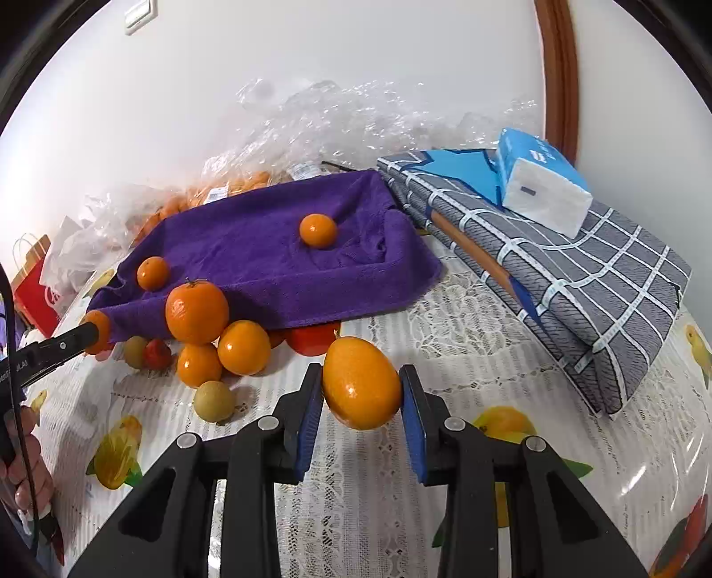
The width across the egg-shaped orange fruit at pixel (x=361, y=383) works out to 3.2 centimetres.
The estimated depth of the small yellowish fruit at pixel (x=214, y=401) from the camera is 12.8 centimetres.
A straight line from the tissue pack at pixel (x=541, y=181) to the folded grey checked cloth at pixel (x=579, y=267) would be 8.2 centimetres long.
Between the towel and the tissue pack, the nearer to the camera turns out to be the tissue pack.
